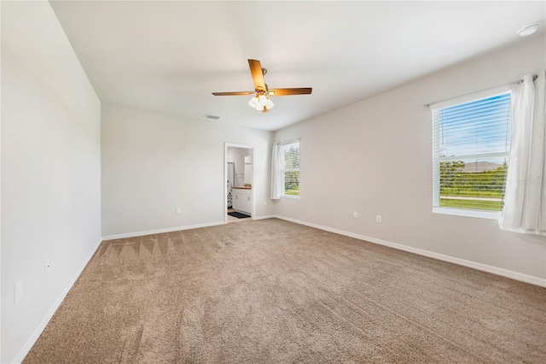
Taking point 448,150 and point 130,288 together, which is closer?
point 130,288

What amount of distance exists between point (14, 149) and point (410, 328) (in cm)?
298

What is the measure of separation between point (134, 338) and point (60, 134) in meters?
1.94

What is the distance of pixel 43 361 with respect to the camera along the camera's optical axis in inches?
48.6

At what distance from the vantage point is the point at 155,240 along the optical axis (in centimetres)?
375

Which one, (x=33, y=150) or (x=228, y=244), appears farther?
(x=228, y=244)

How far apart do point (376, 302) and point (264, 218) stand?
4144 mm

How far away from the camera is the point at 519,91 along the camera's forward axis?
2189 millimetres

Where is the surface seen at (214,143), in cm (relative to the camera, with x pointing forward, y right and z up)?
(498, -144, 94)

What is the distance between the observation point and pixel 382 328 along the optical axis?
5.00 ft

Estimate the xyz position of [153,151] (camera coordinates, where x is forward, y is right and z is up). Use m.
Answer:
(4.24, -2.50, 0.64)

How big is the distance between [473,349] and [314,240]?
2476 mm

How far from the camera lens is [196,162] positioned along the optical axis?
476 centimetres

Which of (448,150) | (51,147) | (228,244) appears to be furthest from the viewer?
(228,244)

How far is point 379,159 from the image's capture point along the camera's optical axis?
3.52 meters

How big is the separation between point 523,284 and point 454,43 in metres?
2.68

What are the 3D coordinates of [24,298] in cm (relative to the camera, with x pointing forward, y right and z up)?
(133, -164, -77)

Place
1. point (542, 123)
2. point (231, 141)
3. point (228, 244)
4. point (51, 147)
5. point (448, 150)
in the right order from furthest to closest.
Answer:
point (231, 141)
point (228, 244)
point (448, 150)
point (542, 123)
point (51, 147)

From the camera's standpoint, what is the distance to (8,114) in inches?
47.9

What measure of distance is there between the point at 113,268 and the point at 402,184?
428 cm

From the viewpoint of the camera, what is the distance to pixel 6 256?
117 centimetres

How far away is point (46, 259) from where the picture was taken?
1.63 metres

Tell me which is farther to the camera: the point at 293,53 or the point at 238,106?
the point at 238,106
